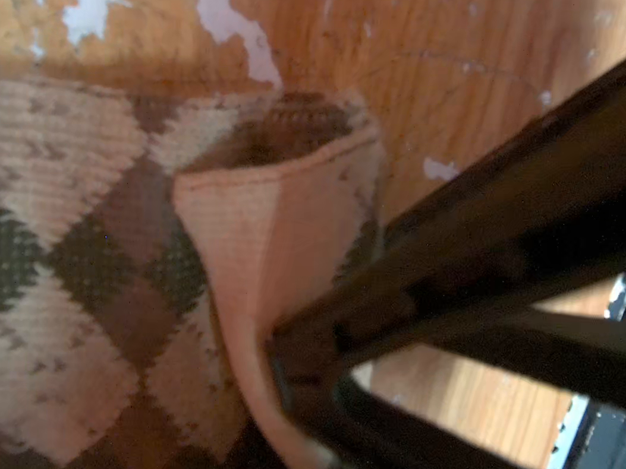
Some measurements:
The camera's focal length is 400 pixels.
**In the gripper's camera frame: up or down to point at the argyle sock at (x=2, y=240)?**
Direction: up.

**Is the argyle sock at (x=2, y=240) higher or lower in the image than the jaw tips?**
In the image, the argyle sock at (x=2, y=240) appears higher than the jaw tips.

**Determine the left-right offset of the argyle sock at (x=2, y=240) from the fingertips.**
0.049 metres left, approximately.

